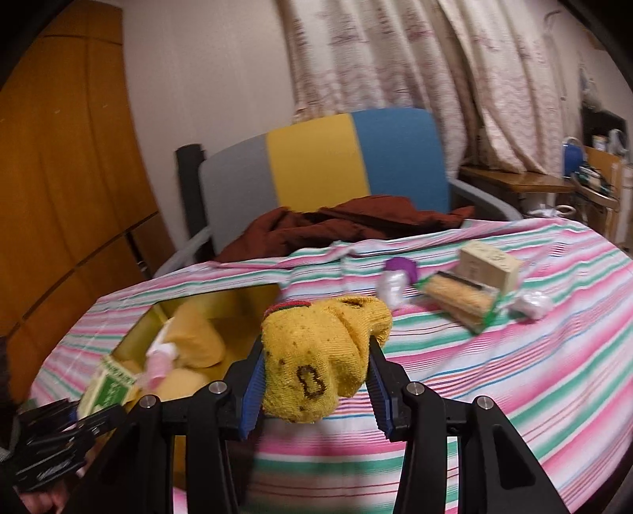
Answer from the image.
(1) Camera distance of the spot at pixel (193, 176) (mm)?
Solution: Estimated at 1094 millimeters.
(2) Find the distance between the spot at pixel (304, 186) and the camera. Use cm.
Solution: Its depth is about 97.5 centimeters.
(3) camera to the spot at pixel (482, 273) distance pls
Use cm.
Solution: Maybe 29.8 centimeters.
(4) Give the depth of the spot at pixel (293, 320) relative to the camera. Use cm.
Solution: Its depth is about 10.5 centimeters.
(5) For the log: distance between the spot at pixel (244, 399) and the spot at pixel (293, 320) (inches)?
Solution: Close to 1.6 inches.
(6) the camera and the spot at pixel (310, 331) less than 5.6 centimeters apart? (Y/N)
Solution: N
